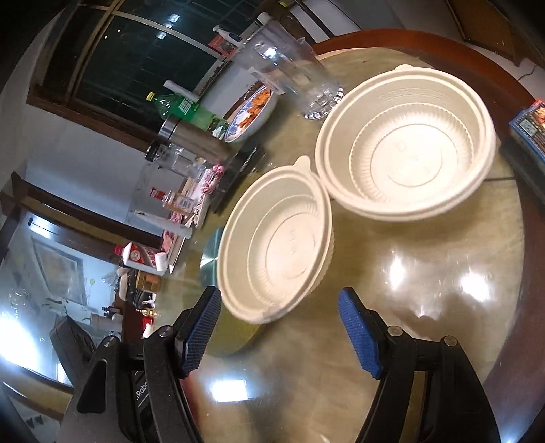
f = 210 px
Question: Find the distance between point <119, 159> and the camera. (in cm) Round it.
Answer: 134

Question: Let me know the depth of the smaller bowl at <276, 242>. (in cm) Round it.
Answer: 24

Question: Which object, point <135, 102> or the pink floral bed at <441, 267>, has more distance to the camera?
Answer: no pink floral bed visible

Question: closer one? point <239, 150> / point <144, 297>
Answer: point <239, 150>

